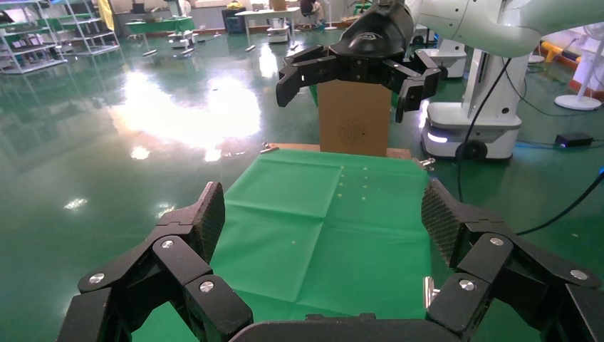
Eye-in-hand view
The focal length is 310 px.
> Find the cardboard box. Give the pixel, then the depth in millimeters. If it isn't there, say 'None'.
x=354, y=127, 1856 mm
> What's the camera-distance offset of pixel x=365, y=115 beyond pixel x=420, y=284 in millimeters? Just the number.
1127
